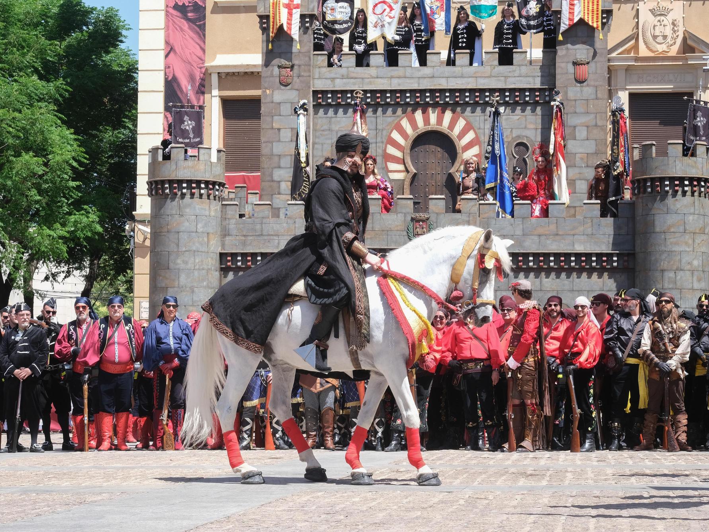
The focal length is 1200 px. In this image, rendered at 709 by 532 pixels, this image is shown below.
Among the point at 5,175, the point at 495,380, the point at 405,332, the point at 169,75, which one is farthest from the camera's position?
the point at 169,75

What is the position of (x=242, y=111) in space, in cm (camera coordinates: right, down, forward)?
(-421, -584, 4538)

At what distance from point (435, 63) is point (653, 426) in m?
18.5

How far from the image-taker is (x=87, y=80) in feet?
156

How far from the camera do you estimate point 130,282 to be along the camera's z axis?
59870 mm

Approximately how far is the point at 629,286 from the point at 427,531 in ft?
78.6

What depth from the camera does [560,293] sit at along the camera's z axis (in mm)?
30642

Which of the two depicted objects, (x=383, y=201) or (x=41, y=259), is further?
(x=41, y=259)

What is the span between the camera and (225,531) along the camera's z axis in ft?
25.2

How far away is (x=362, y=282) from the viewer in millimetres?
11243

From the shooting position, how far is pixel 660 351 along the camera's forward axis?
1806 centimetres

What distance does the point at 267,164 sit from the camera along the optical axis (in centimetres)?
3392

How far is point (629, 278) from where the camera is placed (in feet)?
101

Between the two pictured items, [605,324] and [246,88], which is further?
[246,88]

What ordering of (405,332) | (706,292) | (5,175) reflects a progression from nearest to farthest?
(405,332), (706,292), (5,175)

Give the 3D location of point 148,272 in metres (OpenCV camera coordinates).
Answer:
(-7.43, 0.22, 43.36)

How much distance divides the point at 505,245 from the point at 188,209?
1997 cm

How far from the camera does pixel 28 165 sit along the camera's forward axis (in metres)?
38.0

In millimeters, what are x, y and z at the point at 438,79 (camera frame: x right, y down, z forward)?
(2389, -5318, 34359)

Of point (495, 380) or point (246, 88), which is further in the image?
point (246, 88)

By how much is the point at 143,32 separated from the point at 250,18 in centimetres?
408

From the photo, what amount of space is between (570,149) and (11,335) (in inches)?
733

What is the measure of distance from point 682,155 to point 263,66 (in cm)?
1180
